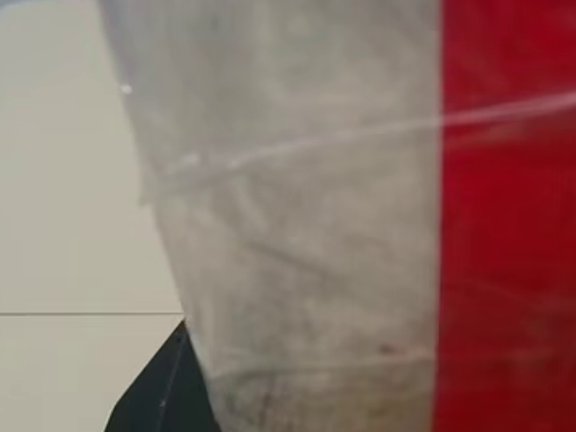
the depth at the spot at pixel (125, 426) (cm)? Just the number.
6.7
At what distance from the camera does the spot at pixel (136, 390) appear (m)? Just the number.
0.072
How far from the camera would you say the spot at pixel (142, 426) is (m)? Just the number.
0.066
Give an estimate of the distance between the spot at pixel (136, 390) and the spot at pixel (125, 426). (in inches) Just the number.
0.2
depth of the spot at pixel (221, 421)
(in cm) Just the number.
6.8
